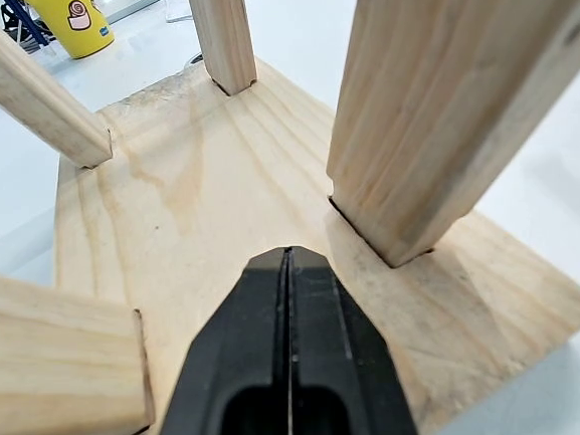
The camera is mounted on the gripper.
Find the distance between the surface at (470,311) and the camera.
[1] 81 mm [2] 173 mm
1
Report the depth value at the surface at (217,187).
[1] 80 mm [2] 249 mm [3] 45 mm [4] 141 mm
4
How far apart are the surface at (69,171) and the surface at (470,311) in real space, point to point?
[1] 113 mm [2] 56 mm [3] 224 mm [4] 28 mm
3
Tell me which of the surface at (69,171) and the surface at (490,365) sits nearer to the lens.
[1] the surface at (69,171) [2] the surface at (490,365)
2
So is the surface at (527,68) further from the camera than 90 mm, would you say?
[1] Yes [2] No
2
What distance separates the surface at (89,347) from the camera?
[1] 84 mm [2] 179 mm [3] 40 mm
1
